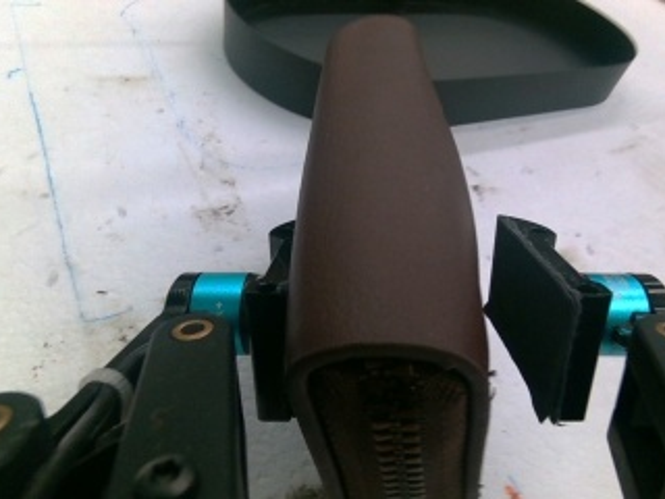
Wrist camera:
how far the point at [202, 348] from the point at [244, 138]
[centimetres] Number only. 15.8
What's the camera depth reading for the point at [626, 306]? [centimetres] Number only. 8.0
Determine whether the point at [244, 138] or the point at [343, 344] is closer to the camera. point at [343, 344]
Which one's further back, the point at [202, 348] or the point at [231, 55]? point at [231, 55]
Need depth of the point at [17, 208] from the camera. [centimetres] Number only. 16.6
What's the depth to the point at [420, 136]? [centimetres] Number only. 9.3
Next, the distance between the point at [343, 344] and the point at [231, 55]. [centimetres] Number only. 22.0
